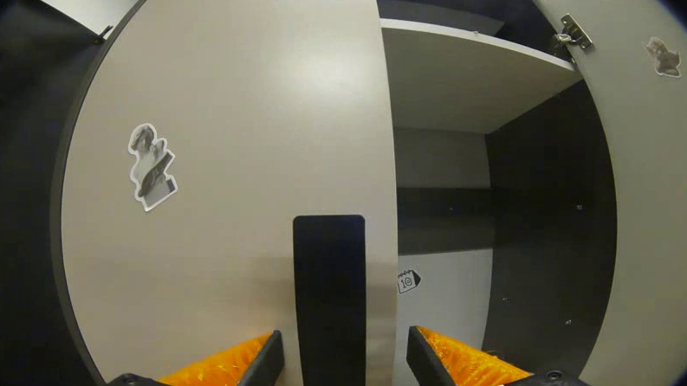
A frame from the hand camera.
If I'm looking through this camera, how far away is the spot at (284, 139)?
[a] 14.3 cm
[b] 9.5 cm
a
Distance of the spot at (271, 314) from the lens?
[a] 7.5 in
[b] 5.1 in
b
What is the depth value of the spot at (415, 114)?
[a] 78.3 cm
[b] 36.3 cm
b
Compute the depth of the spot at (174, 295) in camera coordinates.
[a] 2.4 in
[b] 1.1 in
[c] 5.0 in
c
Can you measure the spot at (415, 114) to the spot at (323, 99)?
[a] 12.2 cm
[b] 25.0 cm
b
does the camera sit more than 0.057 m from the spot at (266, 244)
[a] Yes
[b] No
a
